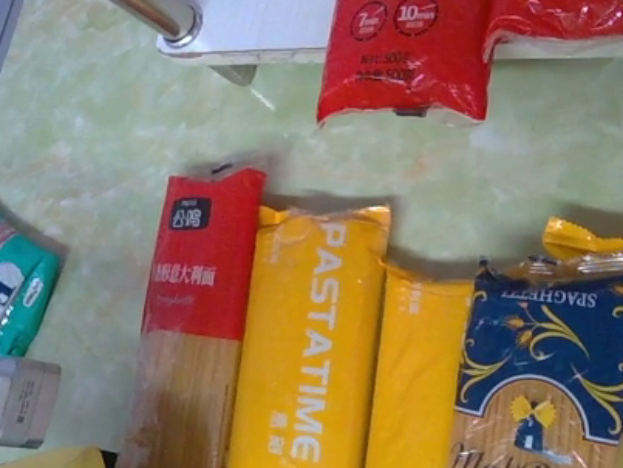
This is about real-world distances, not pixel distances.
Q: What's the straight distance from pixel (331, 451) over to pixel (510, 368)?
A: That's roughly 11.2 centimetres.
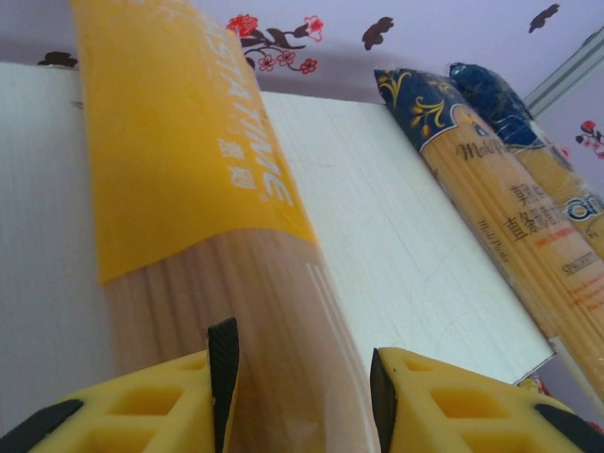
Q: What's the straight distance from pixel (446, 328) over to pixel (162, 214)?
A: That's roughly 14.0 centimetres.
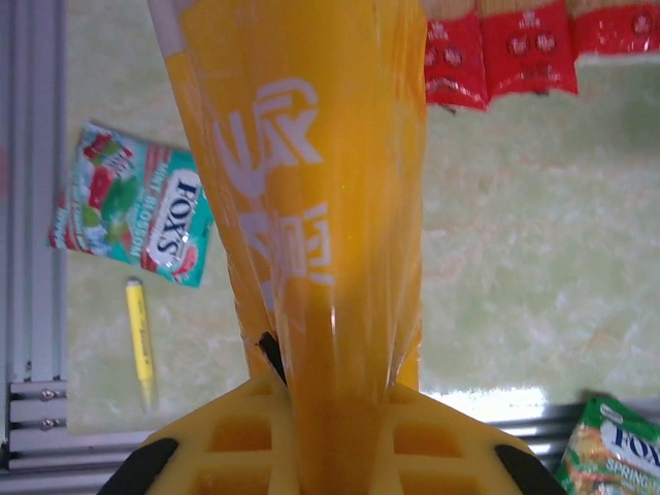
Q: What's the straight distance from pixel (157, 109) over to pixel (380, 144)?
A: That's roughly 44.0 centimetres.
